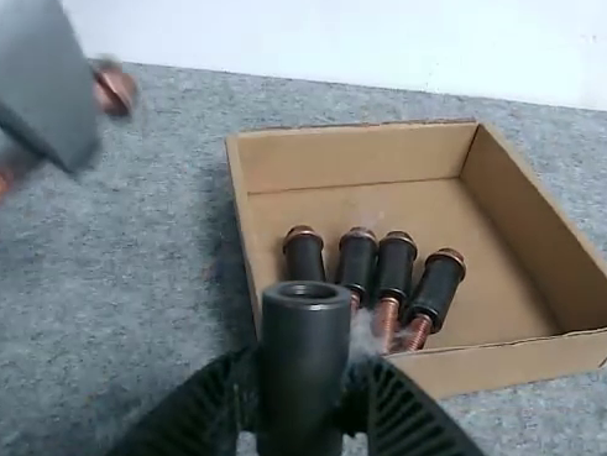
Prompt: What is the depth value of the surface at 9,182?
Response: 15.4 cm

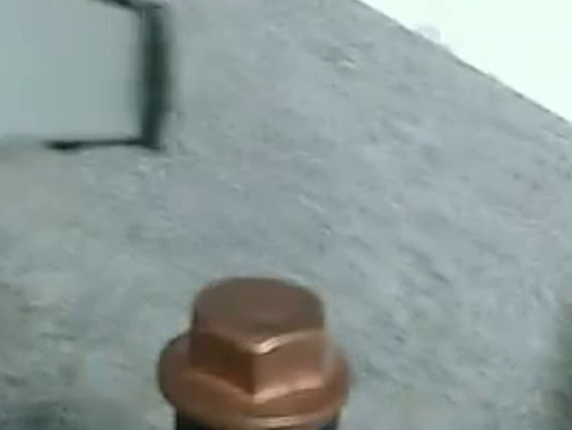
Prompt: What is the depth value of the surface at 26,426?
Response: 24.0 cm

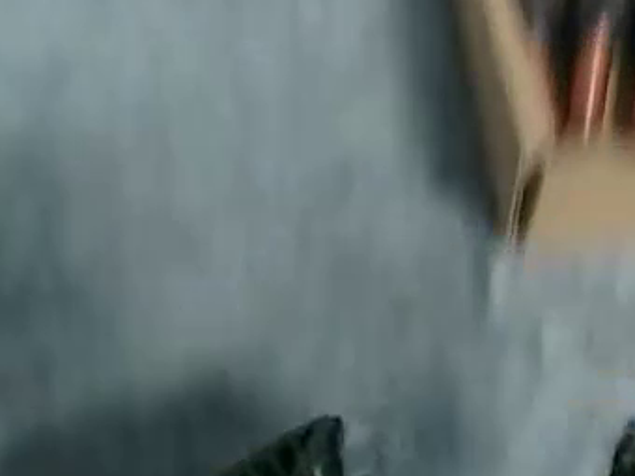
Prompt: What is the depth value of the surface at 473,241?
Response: 19.5 cm

